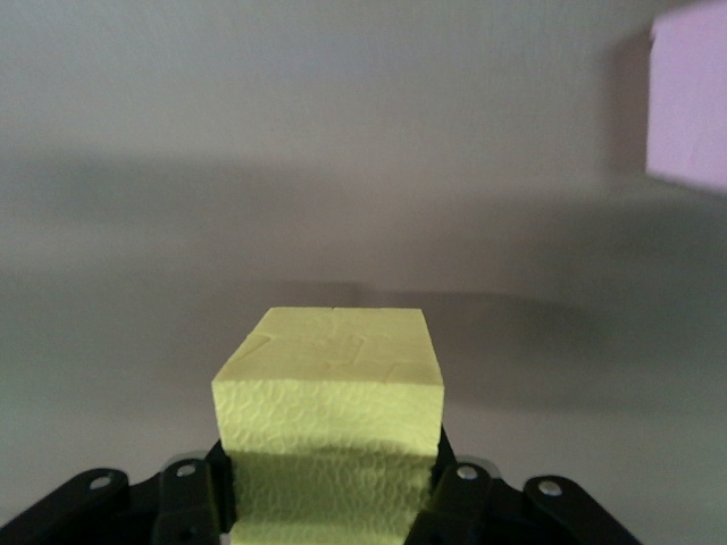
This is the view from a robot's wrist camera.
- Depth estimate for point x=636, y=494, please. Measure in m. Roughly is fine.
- 0.28 m or so.
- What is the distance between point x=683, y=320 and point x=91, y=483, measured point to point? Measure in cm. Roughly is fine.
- It's about 27 cm.
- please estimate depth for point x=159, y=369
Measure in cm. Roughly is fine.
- I'd estimate 25 cm.
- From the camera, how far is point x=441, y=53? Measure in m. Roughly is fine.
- I'd say 0.19 m.
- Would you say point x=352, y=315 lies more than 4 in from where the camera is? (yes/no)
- yes
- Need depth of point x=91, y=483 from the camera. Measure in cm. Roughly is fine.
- It's about 10 cm away.
